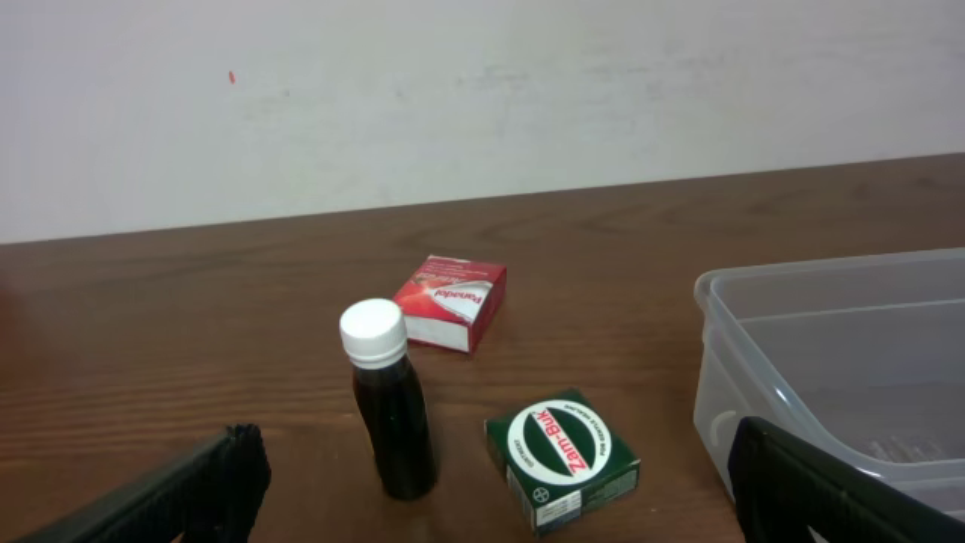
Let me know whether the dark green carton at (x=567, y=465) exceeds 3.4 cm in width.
yes
